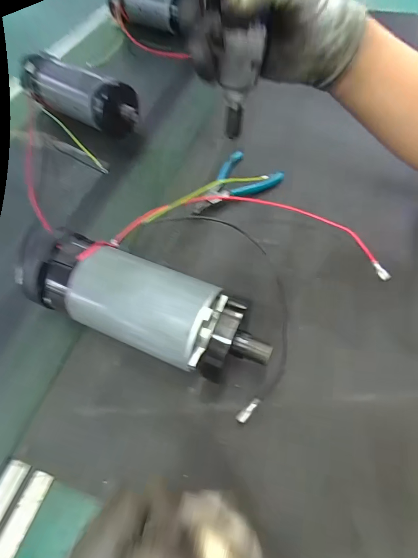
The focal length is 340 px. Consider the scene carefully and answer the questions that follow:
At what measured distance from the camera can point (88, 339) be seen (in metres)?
0.344

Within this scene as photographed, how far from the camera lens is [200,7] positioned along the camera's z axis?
0.267 metres

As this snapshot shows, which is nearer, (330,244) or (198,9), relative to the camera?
(198,9)

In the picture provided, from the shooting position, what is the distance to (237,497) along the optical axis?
26.9cm

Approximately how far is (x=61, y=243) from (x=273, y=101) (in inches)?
11.43

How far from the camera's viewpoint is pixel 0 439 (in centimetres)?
30.5

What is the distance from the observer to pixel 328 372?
0.323 m

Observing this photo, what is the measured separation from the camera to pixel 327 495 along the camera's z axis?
0.269 m

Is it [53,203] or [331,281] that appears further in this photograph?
[53,203]

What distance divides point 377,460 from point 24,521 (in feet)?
0.953

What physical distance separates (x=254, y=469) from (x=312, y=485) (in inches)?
1.87

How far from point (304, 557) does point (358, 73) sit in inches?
15.02

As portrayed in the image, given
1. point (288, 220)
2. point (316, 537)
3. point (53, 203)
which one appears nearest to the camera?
point (316, 537)

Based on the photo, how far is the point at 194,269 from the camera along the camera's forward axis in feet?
1.317

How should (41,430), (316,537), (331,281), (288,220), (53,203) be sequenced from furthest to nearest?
(53,203) > (288,220) > (331,281) > (41,430) > (316,537)

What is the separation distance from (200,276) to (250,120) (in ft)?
0.717

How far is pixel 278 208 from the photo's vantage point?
1.398ft

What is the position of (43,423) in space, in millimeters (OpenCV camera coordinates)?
(-149, 130, 301)

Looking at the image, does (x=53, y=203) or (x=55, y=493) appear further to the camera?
(x=53, y=203)

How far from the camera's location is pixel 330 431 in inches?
11.65

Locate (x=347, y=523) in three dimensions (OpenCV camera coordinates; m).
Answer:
(0.106, 0.187, 0.257)

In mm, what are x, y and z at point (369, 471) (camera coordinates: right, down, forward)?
(132, 158, 276)

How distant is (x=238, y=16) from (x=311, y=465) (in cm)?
36.0
